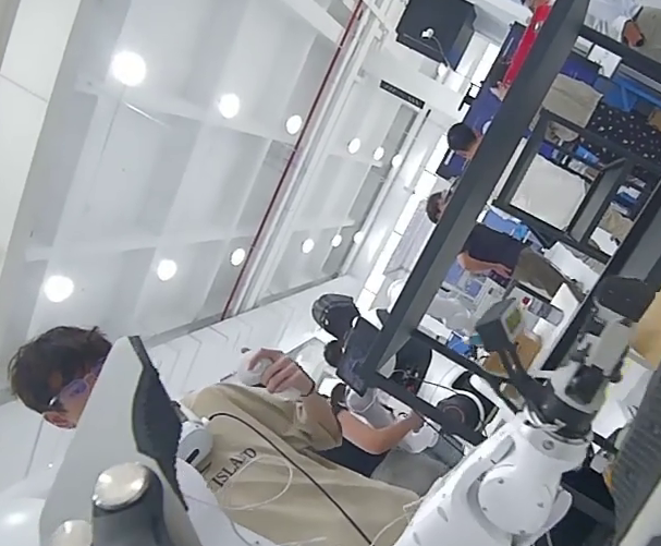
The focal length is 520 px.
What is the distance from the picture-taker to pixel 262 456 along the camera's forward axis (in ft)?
3.28

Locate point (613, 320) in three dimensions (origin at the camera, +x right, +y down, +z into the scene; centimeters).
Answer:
(27.2, 5.1, 47.0)

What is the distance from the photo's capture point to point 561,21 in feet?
2.42

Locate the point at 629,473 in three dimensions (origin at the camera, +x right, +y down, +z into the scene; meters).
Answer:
(0.051, 0.036, 0.082)

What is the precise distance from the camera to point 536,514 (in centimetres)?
48.8

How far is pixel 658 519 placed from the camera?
6.6 cm

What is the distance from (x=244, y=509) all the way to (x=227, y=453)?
0.376 feet

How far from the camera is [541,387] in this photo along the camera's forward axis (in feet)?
1.62

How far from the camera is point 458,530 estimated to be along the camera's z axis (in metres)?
0.52

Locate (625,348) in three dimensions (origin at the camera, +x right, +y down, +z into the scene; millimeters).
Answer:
(279, 77, 460)

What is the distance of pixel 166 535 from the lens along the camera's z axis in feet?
0.25

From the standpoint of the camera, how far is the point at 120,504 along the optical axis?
0.08 metres

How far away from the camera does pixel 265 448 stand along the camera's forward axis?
1.02 meters
